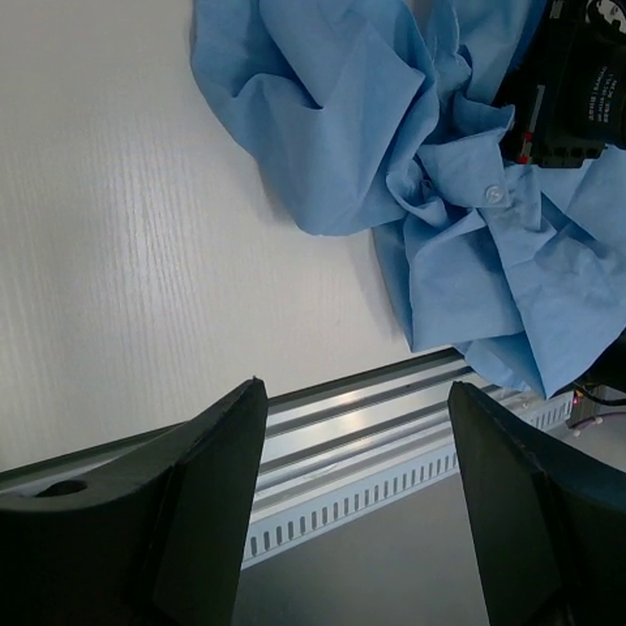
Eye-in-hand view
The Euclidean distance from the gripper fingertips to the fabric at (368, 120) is 0.205 m.
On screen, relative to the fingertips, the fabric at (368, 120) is higher.
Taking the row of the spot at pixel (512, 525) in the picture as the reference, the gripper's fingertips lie above it.
